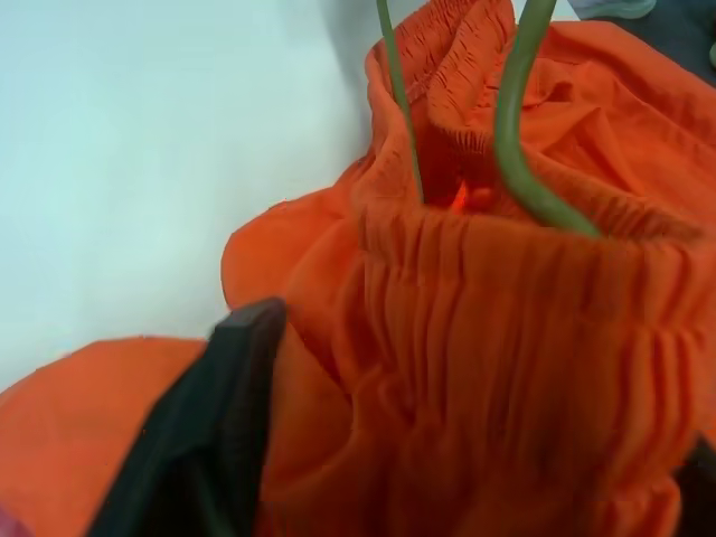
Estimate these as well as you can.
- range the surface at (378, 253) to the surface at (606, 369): 3.7 centimeters
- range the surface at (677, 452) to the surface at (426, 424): 3.5 centimeters
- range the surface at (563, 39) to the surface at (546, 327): 16.6 centimeters
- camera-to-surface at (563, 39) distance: 17.8 centimeters
